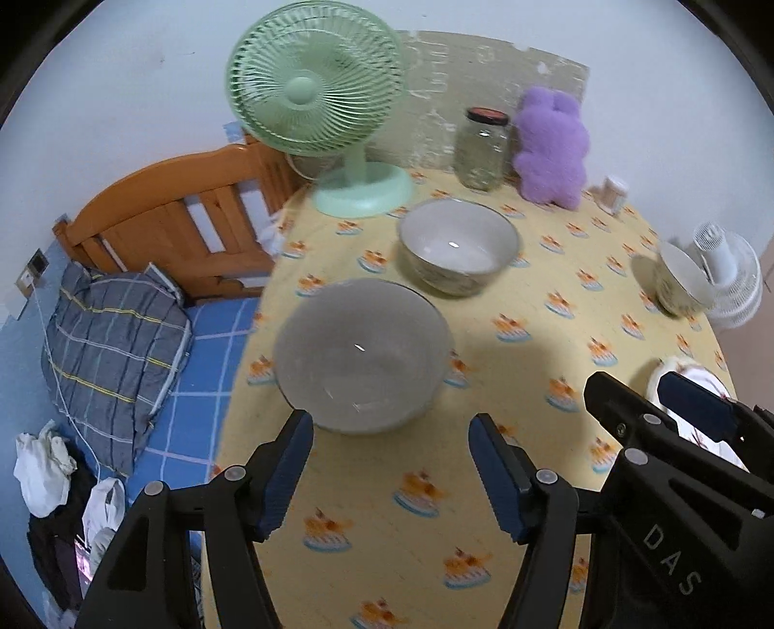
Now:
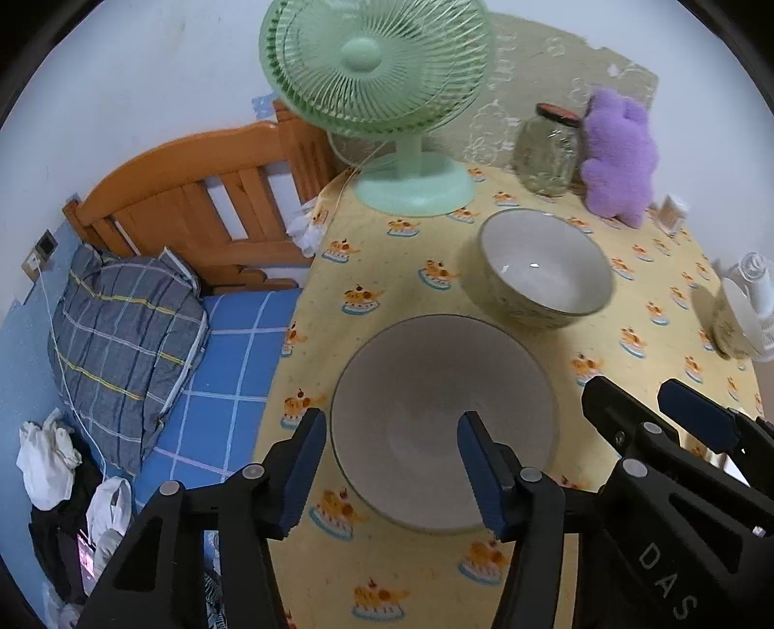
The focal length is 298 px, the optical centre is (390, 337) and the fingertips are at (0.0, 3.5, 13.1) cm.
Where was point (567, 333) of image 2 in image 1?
[488, 299]
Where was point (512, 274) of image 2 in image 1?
[429, 250]
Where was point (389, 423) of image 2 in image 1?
[324, 375]
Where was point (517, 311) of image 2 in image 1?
[431, 278]
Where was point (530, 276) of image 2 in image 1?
[446, 250]
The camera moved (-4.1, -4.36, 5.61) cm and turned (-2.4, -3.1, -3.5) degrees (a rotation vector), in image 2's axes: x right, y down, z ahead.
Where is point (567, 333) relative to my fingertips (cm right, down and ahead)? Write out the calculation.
Match in image 1: (488, 299)
Lens distortion: too large to triangulate
Estimated depth ~ 25.2 cm
Right of the camera ~ 17.2 cm
Down from the camera ~ -0.4 cm
Offset = (right, down, depth) - fingertips = (17.2, -0.4, 25.2) - (0.0, 3.5, 13.1) = (17.2, -3.9, 12.1) cm
Would closing now pinch that exact spot? no
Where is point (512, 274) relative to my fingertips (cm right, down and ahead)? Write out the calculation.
Match in image 1: (429, 250)
Lens distortion: too large to triangulate
Estimated depth ~ 25.9 cm
Right of the camera ~ 11.5 cm
Down from the camera ~ -6.0 cm
Offset = (right, down, depth) - fingertips = (11.5, -6.0, 25.9) - (0.0, 3.5, 13.1) = (11.5, -9.5, 12.8) cm
Would closing now pinch that exact spot? no
